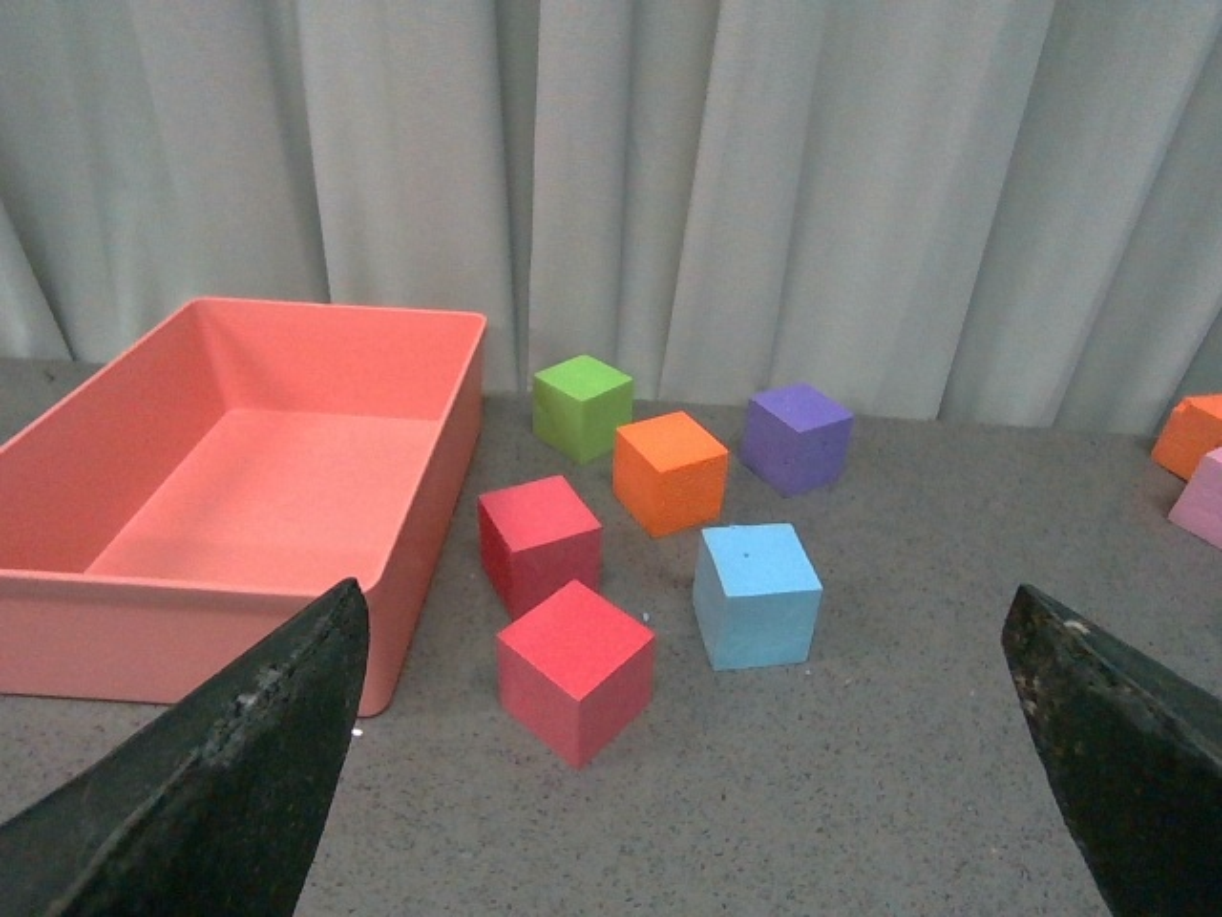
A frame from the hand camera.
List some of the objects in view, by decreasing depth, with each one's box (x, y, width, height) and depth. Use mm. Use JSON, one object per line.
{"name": "orange cube", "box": [1151, 394, 71, 86], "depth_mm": 645}
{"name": "green cube", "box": [533, 355, 101, 107], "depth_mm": 601}
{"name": "pink plastic bin", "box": [0, 300, 487, 416], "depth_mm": 600}
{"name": "pink cube", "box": [1169, 449, 53, 99], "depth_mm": 588}
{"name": "purple cube", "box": [741, 384, 112, 113], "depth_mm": 575}
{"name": "orange cube", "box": [613, 411, 116, 126], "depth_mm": 521}
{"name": "pink cube", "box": [477, 476, 124, 143], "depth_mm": 456}
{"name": "light blue cube", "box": [693, 523, 130, 148], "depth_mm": 421}
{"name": "pink cube", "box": [498, 581, 157, 187], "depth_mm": 372}

